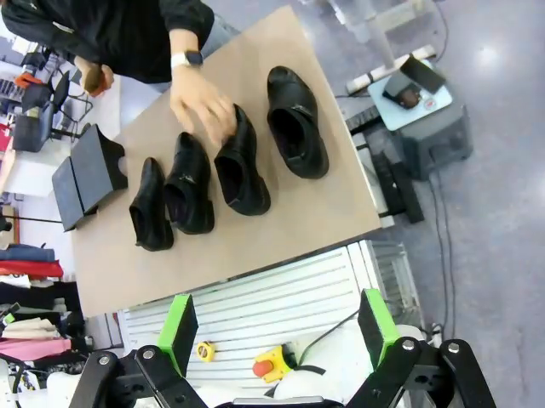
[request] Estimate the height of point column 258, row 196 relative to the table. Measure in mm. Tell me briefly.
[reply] Measured up from the table, point column 258, row 196 is at 50 millimetres.
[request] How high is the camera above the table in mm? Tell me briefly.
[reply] The lens's height over the table is 552 millimetres.
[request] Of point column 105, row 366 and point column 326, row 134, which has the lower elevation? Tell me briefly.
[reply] Of point column 105, row 366 and point column 326, row 134, point column 326, row 134 is lower.
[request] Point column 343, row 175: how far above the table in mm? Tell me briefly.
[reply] Point column 343, row 175 is 0 millimetres above the table.
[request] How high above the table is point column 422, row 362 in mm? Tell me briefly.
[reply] Measured up from the table, point column 422, row 362 is at 449 millimetres.
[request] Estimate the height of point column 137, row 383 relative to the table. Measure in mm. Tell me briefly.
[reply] Relative to the table, the height of point column 137, row 383 is 497 millimetres.
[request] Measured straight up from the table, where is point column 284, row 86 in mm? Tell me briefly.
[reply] Point column 284, row 86 is 51 millimetres above the table.
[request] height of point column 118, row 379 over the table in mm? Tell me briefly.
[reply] Measured up from the table, point column 118, row 379 is at 502 millimetres.
